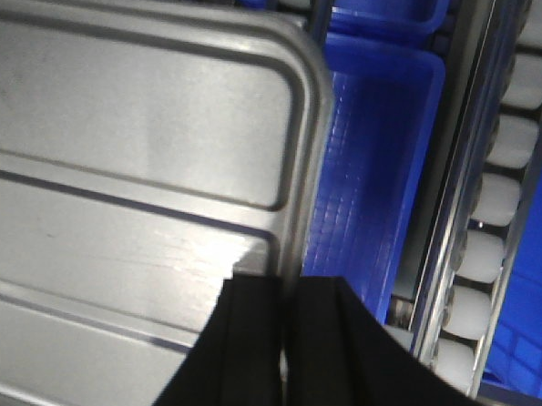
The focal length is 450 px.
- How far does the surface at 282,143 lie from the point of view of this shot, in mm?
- 117 millimeters
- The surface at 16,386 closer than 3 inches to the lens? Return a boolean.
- false
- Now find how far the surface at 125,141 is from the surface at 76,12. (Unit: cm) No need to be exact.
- 3 centimeters
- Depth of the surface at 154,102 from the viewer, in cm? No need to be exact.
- 12 centimeters
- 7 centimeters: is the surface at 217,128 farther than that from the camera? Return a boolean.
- true
